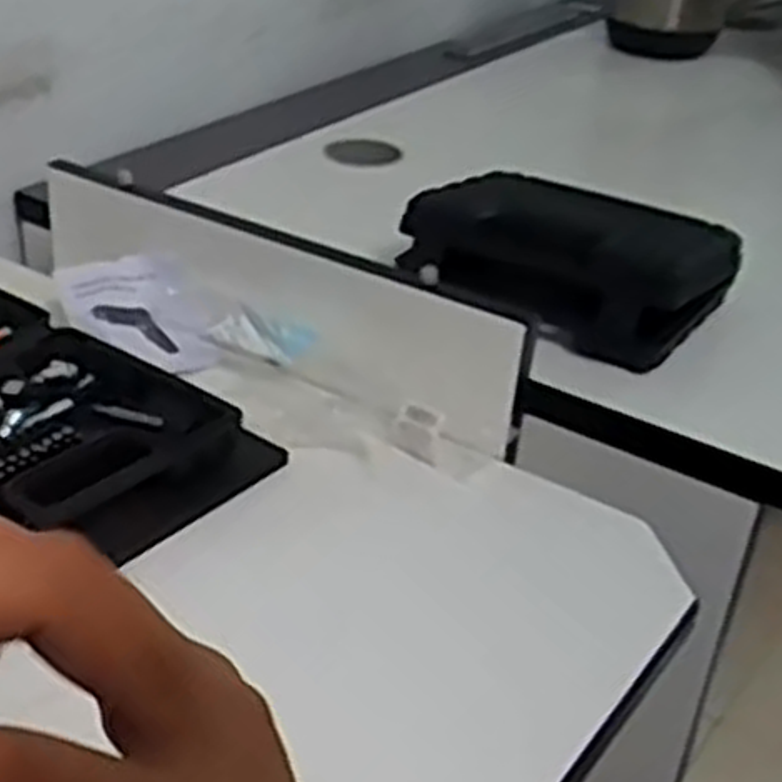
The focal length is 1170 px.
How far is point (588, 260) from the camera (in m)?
0.84
